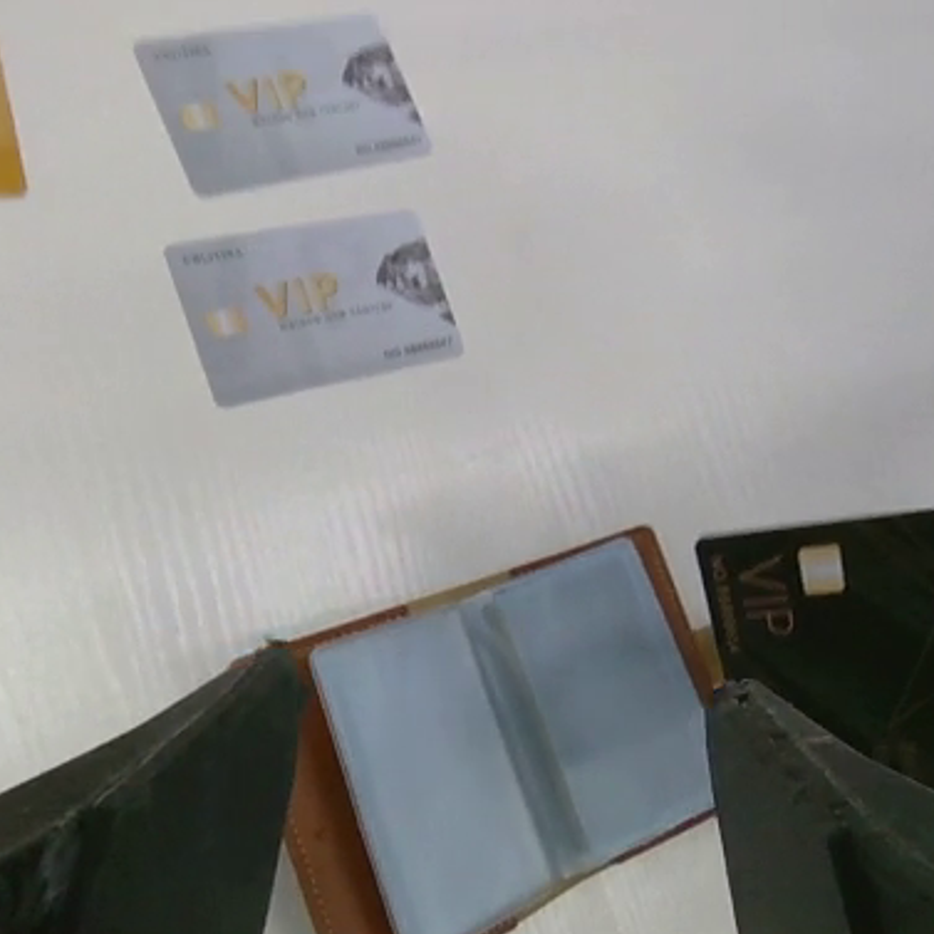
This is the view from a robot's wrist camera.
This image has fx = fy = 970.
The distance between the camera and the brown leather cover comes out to 265 millimetres.
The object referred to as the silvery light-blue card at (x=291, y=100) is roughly 85 millimetres long.
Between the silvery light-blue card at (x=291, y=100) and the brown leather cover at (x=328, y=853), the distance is 244 millimetres.
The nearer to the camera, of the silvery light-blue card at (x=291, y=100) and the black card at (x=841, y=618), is the black card.
